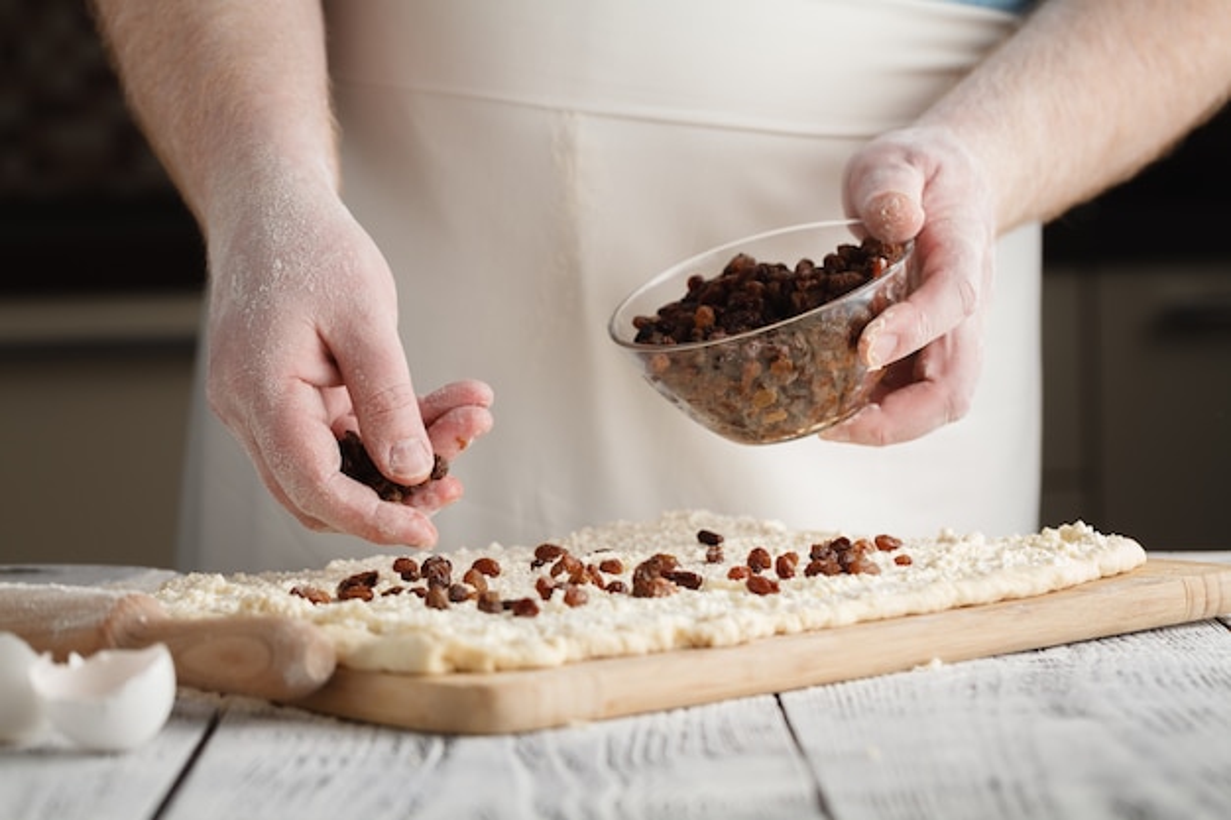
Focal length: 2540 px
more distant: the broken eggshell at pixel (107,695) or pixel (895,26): pixel (895,26)
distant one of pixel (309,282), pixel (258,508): pixel (258,508)
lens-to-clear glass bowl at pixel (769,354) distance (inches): 45
